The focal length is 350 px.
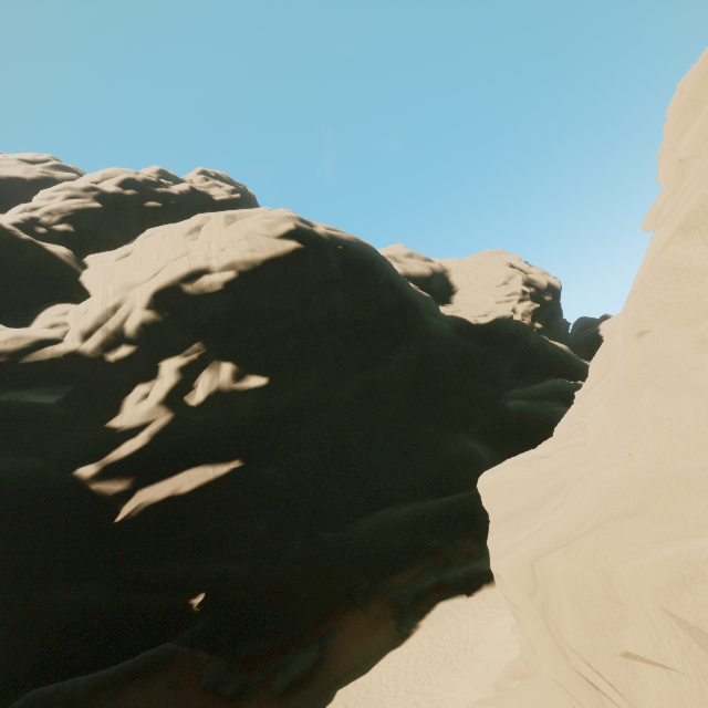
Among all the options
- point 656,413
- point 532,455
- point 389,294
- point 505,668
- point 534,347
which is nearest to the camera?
point 656,413

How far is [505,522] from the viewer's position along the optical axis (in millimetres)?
11477

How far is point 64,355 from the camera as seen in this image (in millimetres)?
26266

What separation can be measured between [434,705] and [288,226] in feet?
115

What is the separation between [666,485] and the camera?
5625 mm

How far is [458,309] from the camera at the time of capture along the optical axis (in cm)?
6600

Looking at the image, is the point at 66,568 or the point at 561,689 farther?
the point at 66,568

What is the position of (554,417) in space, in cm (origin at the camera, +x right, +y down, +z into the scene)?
(1978, 627, 3488)

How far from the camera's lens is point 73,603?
1692 centimetres

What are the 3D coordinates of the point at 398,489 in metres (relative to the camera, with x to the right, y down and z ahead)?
(3.46, 10.46, 27.31)

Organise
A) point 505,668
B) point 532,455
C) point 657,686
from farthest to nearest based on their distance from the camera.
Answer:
point 505,668, point 532,455, point 657,686

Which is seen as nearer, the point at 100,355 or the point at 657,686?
the point at 657,686

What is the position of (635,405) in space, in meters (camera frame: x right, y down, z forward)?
(5.38, 0.98, 6.77)

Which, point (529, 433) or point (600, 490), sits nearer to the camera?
point (600, 490)

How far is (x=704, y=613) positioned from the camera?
12.8ft

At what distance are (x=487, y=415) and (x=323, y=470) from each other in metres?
22.2

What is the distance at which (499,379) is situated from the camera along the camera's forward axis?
46344 mm

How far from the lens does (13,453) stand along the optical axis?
22344mm

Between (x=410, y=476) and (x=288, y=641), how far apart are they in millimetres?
13752

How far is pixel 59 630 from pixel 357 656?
15.6 metres

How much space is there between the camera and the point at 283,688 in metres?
19.9

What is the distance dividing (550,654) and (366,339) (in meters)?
28.5

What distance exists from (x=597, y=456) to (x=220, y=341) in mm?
25234
